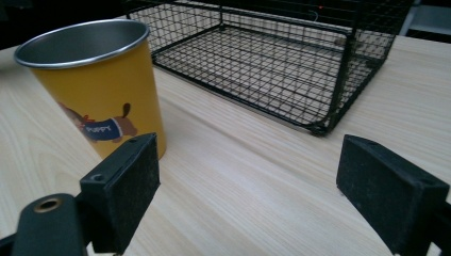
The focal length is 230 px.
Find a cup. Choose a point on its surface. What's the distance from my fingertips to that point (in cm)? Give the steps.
Where the fingertips would meet: pixel (243, 141), depth: about 11.2 cm
Cup: pixel (97, 80), depth: about 14.1 cm
Forward = object depth - fingertip depth = 14.1 - 11.2 = 2.9 cm
Right of the fingertips: about -8.7 cm
Down from the fingertips: about -3.6 cm
Total distance = sqrt(forward^2 + right^2 + down^2) = sqrt(2.9^2 + (-8.7)^2 + (-3.6)^2) = 9.9 cm
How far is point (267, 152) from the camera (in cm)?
22.2
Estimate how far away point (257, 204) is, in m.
0.18
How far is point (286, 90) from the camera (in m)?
0.30
